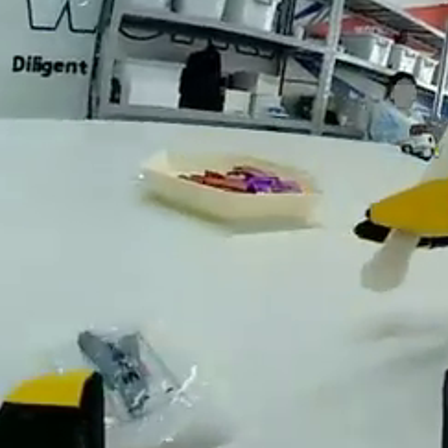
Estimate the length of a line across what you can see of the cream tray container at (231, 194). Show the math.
Physical span ≈ 18.0 cm
Opposite edges: (142, 184), (318, 197)
Span in the image = √((318 − 142)² + (197 − 184)²) = 176 px
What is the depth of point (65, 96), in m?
2.272
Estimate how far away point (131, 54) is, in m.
2.423
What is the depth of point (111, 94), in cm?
217.9
